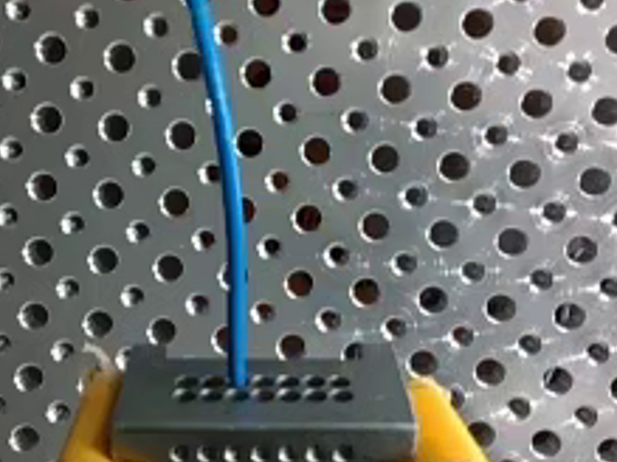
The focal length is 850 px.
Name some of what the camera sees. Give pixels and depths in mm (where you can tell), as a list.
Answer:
- grey connector (266, 412): 113 mm
- blue cable (229, 159)

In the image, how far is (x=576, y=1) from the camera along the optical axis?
248mm

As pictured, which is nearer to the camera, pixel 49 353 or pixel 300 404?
pixel 300 404

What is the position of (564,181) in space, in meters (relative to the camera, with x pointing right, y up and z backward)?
(0.074, 0.014, -0.254)

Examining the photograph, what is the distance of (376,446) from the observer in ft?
0.37

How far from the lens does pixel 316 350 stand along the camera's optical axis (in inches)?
10.19

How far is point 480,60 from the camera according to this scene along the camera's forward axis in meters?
0.25

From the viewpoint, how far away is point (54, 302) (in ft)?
0.84

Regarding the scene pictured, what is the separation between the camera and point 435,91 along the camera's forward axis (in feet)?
0.82

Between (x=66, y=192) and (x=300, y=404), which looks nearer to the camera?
(x=300, y=404)

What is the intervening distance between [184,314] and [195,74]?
0.07 m

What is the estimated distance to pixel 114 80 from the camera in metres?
0.25

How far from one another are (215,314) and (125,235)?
0.119ft

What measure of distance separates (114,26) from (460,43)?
0.10 meters

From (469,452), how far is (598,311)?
0.16 m

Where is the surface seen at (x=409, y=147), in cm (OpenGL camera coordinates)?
(2.9, 2.4, -25.2)

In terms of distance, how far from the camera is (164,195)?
254mm
